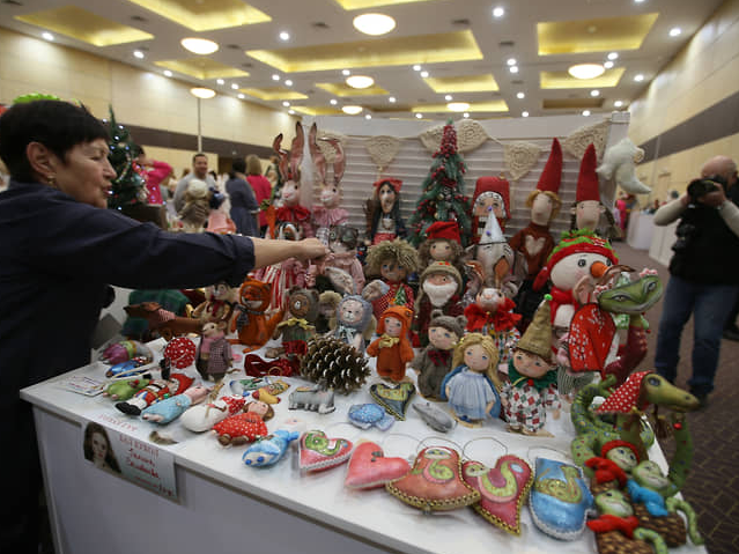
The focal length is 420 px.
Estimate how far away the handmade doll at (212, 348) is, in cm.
162.1
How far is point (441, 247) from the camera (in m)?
2.170
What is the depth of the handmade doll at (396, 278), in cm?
209.8
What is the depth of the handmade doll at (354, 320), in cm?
180.3
